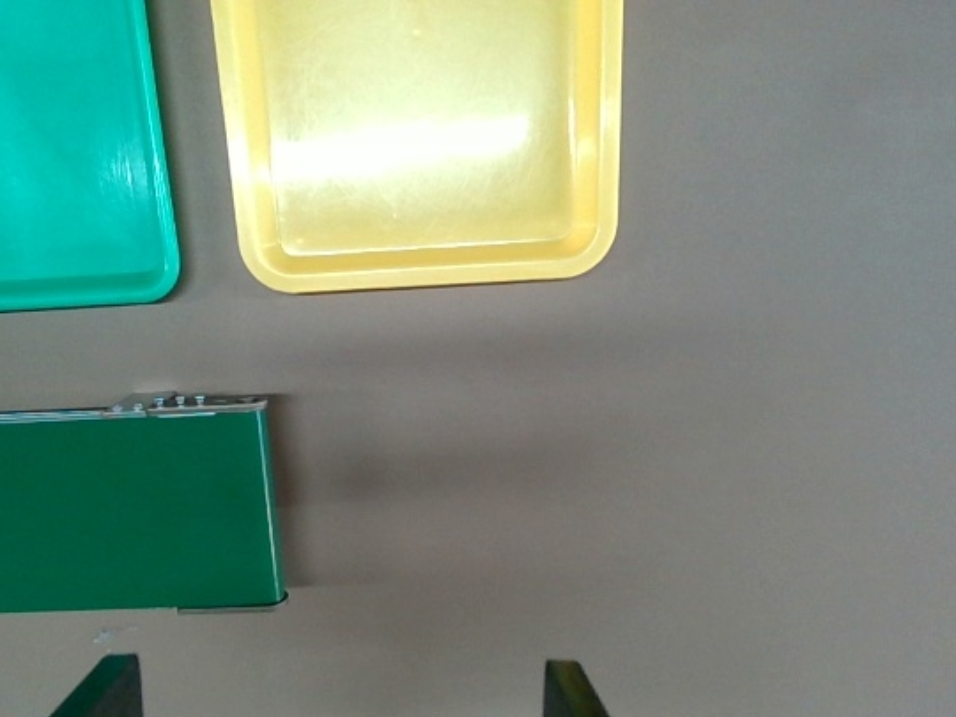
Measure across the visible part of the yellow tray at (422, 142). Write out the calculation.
True span ≈ 26.6 cm
Edge pixels: (229, 146), (618, 146)
Span in the image = 618 - 229 = 389 px
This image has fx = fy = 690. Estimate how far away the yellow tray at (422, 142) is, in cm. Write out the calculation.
Depth = focal length · true span / span in the image = 690 · 26.6 / 389 = 47.2 cm
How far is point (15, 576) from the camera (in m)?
0.512
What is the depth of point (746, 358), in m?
0.524
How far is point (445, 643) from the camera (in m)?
0.600
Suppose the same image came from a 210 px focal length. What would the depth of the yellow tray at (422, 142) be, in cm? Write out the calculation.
Depth = focal length · true span / span in the image = 210 · 26.6 / 389 = 14.4 cm
